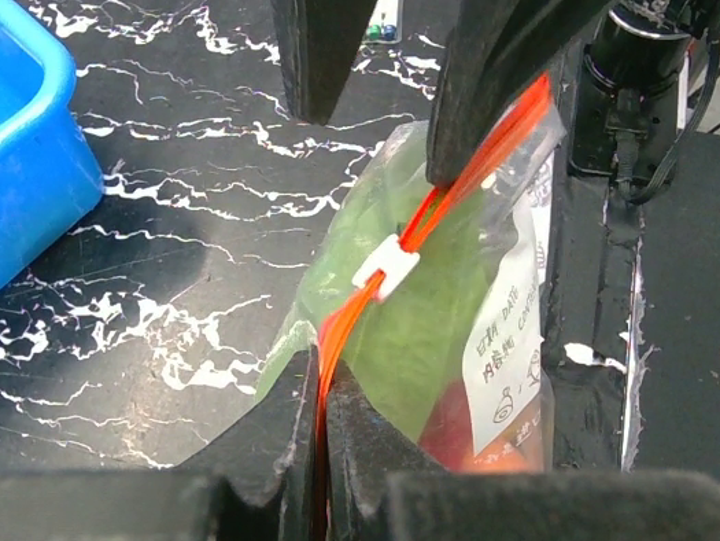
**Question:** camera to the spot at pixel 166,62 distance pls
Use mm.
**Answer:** 507 mm.

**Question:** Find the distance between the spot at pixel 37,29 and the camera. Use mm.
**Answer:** 361 mm.

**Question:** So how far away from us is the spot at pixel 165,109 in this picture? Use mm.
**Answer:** 485 mm.

